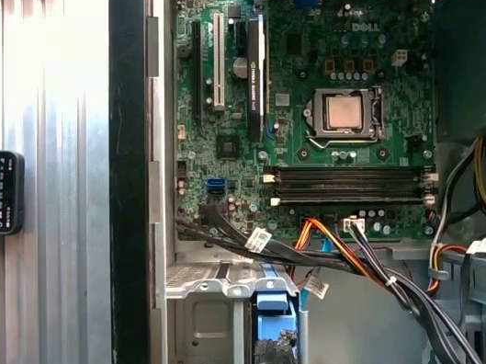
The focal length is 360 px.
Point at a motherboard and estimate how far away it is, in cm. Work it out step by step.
Pixel: (305, 83)
Opposite edges: (177, 113), (433, 113)
Size in the image = 433 - 177 = 256 px
Actual size: about 24.2 cm
Distance = focal length * actual size / size in the image = 360 * 24.2 / 256 = 34.0 cm
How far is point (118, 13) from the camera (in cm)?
18.1
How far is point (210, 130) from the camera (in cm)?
33.8
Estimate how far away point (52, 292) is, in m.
0.351
